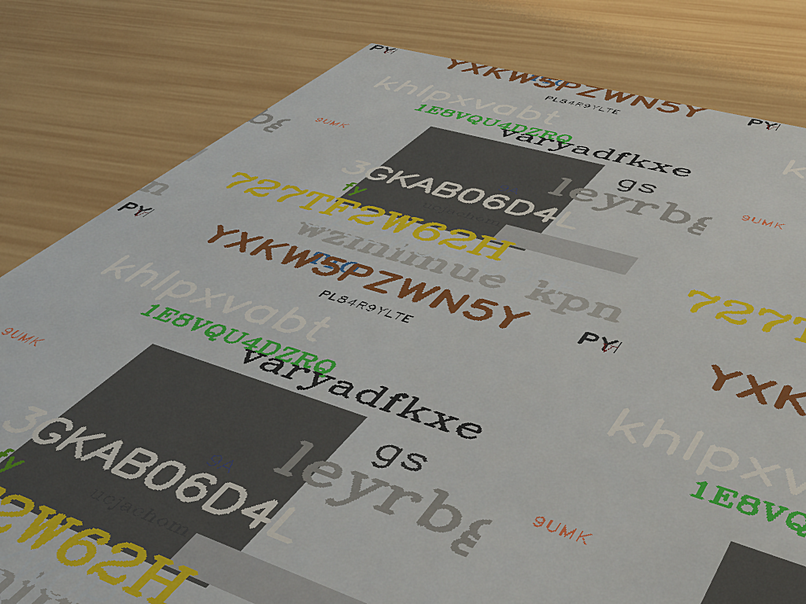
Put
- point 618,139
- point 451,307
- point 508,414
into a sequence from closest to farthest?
point 508,414, point 451,307, point 618,139

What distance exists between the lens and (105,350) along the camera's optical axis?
0.914ft

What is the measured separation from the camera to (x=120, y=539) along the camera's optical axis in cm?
22.7

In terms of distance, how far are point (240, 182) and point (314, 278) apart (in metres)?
0.057

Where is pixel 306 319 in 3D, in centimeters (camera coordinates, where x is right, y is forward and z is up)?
(-2.2, 28.8, -0.4)

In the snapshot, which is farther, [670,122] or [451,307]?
[670,122]

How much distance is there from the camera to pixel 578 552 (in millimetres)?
224

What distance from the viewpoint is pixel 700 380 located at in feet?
0.876

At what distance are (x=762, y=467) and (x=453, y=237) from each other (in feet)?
0.354

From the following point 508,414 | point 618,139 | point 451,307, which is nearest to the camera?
point 508,414

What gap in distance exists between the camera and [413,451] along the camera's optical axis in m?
0.248

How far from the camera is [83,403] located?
0.262 metres

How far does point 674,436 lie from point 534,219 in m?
0.093

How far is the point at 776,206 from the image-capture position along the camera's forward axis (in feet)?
1.091

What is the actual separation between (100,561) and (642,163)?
7.83 inches

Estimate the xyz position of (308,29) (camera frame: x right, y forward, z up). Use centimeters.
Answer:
(-3.4, 44.9, 9.8)

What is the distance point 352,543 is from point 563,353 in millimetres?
74

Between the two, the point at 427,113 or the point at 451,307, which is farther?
the point at 427,113

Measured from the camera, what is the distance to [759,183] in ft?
1.128

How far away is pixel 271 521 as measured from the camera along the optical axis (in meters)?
0.231

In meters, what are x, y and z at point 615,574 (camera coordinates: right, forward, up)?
(0.037, 0.219, -0.048)
